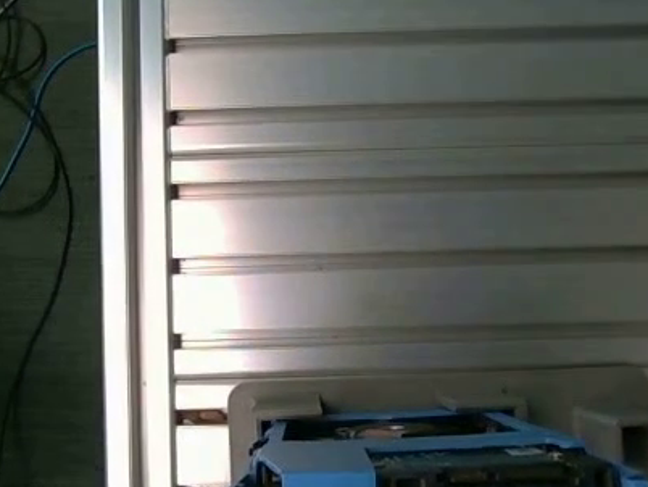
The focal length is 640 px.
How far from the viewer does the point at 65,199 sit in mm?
1181

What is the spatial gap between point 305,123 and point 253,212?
0.055 meters

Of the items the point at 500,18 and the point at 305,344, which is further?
the point at 500,18

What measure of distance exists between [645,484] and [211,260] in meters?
0.232

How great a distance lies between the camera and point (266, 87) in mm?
350

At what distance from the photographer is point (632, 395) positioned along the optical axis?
13.03 inches

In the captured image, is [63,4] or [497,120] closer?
[497,120]

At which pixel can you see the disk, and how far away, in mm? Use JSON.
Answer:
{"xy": [463, 470], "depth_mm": 180}

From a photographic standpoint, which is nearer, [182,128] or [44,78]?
[182,128]

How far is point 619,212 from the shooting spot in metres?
0.346

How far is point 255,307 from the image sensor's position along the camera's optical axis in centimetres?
33.6

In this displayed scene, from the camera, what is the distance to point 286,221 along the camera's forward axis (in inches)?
13.46

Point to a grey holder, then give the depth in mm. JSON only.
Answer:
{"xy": [623, 429], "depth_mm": 290}

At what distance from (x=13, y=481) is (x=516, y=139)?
1.131m

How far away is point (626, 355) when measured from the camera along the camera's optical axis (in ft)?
1.106

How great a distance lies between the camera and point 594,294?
13.41 inches

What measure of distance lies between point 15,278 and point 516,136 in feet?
3.484

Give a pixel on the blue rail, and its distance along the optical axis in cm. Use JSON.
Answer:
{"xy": [318, 486], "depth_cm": 17.2}

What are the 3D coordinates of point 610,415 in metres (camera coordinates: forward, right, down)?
(0.302, 0.137, 0.082)

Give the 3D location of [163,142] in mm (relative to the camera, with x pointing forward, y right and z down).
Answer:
(344, -86, -53)
